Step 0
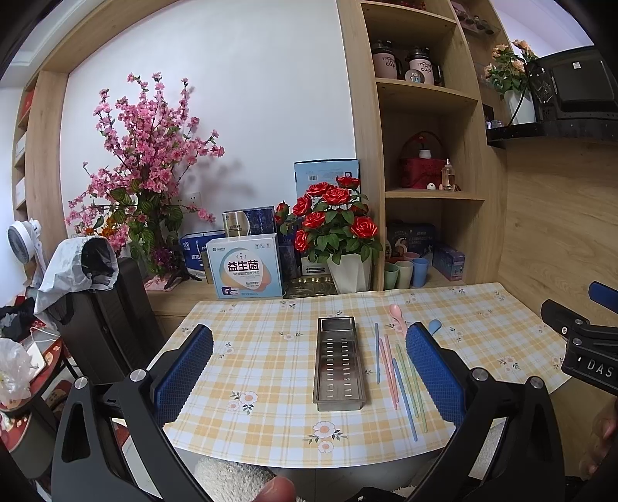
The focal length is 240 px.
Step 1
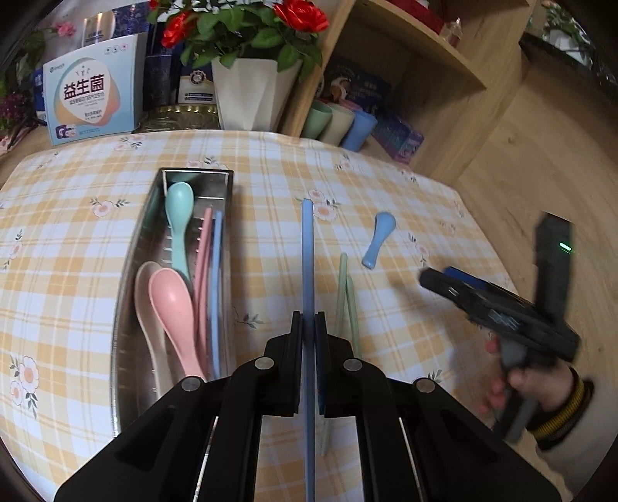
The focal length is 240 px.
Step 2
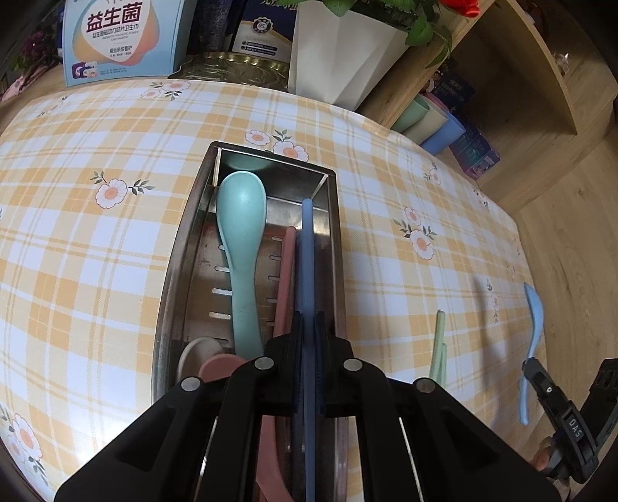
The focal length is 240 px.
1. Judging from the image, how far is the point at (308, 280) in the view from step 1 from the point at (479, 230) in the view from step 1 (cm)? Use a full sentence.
The distance from the point at (308, 280) in the view from step 1 to the point at (479, 230) in the view from step 1 is 63.9 centimeters.
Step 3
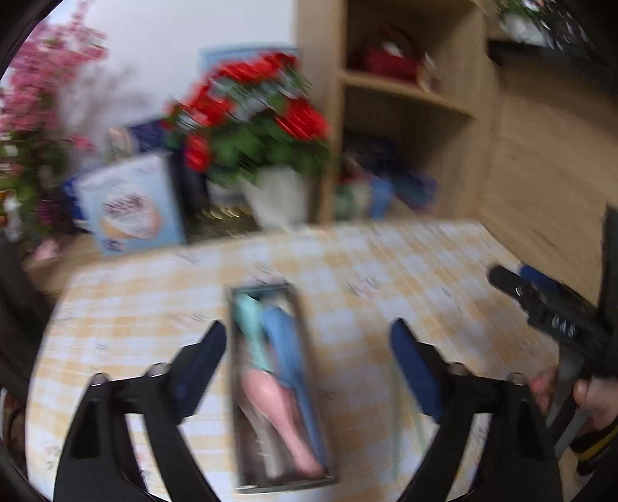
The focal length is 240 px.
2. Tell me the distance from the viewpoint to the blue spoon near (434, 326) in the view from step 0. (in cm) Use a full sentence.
The depth of the blue spoon near (434, 326) in the view from step 0 is 57.3 centimeters.
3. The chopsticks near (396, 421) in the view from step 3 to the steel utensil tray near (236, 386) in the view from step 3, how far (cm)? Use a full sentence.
The distance from the chopsticks near (396, 421) in the view from step 3 to the steel utensil tray near (236, 386) in the view from step 3 is 19.3 centimeters.
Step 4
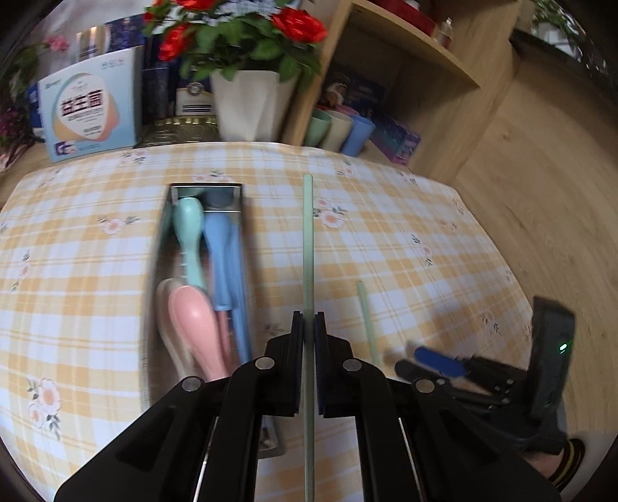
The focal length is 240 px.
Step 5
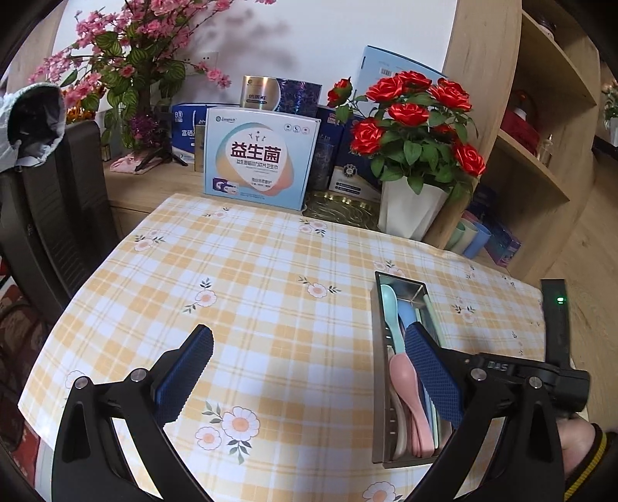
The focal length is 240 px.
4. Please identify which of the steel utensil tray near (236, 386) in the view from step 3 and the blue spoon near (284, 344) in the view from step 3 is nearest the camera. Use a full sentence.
Of the steel utensil tray near (236, 386) in the view from step 3 and the blue spoon near (284, 344) in the view from step 3, the camera is closer to the steel utensil tray.
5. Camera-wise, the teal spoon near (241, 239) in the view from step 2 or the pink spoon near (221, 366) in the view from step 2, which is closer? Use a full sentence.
Out of the teal spoon near (241, 239) in the view from step 2 and the pink spoon near (221, 366) in the view from step 2, closest to the camera is the pink spoon.
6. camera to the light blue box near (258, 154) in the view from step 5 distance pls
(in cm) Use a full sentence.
The light blue box near (258, 154) in the view from step 5 appears at a camera distance of 51.9 centimeters.
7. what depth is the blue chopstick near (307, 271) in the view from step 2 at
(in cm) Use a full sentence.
The distance between the lens and the blue chopstick near (307, 271) in the view from step 2 is 13.6 centimeters.
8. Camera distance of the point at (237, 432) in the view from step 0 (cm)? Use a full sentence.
The image puts the point at (237, 432) in the view from step 0 at a depth of 33.9 centimeters.
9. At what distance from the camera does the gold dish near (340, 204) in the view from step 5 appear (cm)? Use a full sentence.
Measured from the camera, the gold dish near (340, 204) in the view from step 5 is 68.9 centimeters away.
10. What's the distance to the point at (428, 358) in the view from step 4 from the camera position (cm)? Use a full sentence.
The z-distance from the camera to the point at (428, 358) in the view from step 4 is 20.3 centimeters.
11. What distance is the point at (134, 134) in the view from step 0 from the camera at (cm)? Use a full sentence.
The distance between the lens and the point at (134, 134) in the view from step 0 is 72.0 centimeters.
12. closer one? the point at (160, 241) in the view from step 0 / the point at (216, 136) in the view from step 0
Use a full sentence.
Of the point at (160, 241) in the view from step 0 and the point at (216, 136) in the view from step 0, the shallower in depth is the point at (216, 136) in the view from step 0.
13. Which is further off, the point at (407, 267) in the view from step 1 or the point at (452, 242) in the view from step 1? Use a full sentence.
Between the point at (407, 267) in the view from step 1 and the point at (452, 242) in the view from step 1, the greater distance from the camera belongs to the point at (452, 242) in the view from step 1.
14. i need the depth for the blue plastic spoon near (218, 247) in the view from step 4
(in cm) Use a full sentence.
The blue plastic spoon near (218, 247) in the view from step 4 has a depth from the camera of 24.1 centimeters.
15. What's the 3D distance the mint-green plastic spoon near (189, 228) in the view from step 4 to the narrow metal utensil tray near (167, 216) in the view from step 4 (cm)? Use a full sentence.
In the real scene, the mint-green plastic spoon near (189, 228) in the view from step 4 and the narrow metal utensil tray near (167, 216) in the view from step 4 are separated by 3.1 centimeters, point to point.
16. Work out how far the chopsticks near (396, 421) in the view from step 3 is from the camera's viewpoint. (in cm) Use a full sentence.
The distance from the camera to the chopsticks near (396, 421) in the view from step 3 comes out to 22.0 centimeters.
